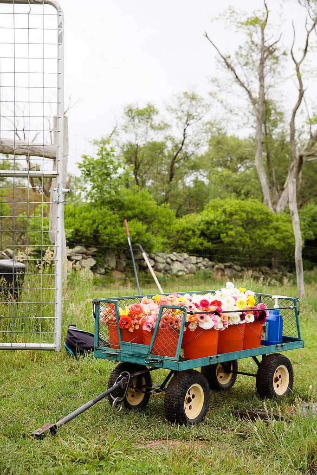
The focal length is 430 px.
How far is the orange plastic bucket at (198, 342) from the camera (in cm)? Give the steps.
Endpoints: (181, 343), (217, 343)
Real span ≈ 25.6 cm
Span in pixels = 217 - 181 = 36 px
Distance from the camera = focal length · real span / span in pixels = 430 · 25.6 / 36 = 305.8 cm
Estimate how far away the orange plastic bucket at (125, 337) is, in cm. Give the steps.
Endpoints: (108, 336), (142, 336)
Real span ≈ 25.6 cm
Span in pixels = 142 - 108 = 34 px
Distance from the camera = focal length · real span / span in pixels = 430 · 25.6 / 34 = 323.8 cm
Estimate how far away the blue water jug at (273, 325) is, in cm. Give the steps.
Endpoints: (273, 309), (272, 345)
Real span ≈ 30.8 cm
Span in pixels = √((273 - 272)² + (345 - 309)²) = 36 px
Distance from the camera = focal length · real span / span in pixels = 430 · 30.8 / 36 = 367.9 cm
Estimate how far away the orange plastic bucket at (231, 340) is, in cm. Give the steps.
Endpoints: (231, 325), (231, 352)
Real span ≈ 20.9 cm
Span in pixels = 352 - 325 = 27 px
Distance from the camera = focal length · real span / span in pixels = 430 · 20.9 / 27 = 332.9 cm
